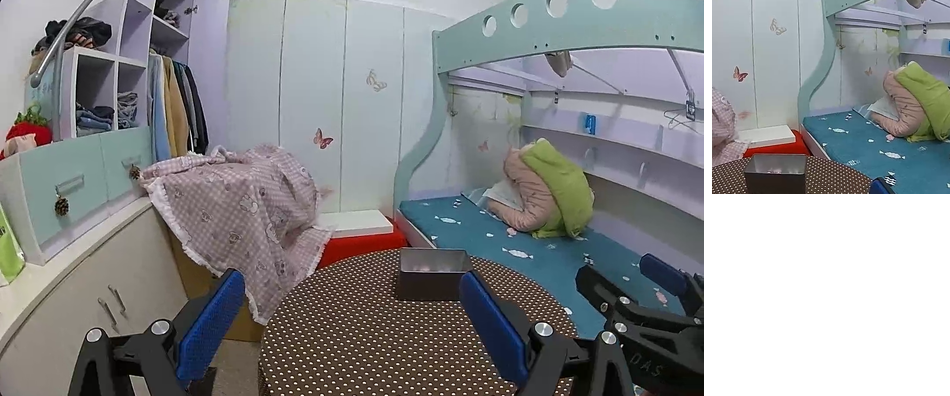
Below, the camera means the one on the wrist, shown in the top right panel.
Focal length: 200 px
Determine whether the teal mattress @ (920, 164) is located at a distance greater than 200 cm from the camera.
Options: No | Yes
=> No
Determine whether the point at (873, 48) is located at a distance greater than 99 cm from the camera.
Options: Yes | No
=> Yes
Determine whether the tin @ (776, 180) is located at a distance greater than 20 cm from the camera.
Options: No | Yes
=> Yes
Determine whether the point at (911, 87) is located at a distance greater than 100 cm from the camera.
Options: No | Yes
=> Yes
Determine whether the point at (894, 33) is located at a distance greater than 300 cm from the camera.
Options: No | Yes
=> No
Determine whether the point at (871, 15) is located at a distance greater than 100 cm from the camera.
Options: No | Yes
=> Yes
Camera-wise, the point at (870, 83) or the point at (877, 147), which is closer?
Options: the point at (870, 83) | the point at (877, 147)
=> the point at (877, 147)
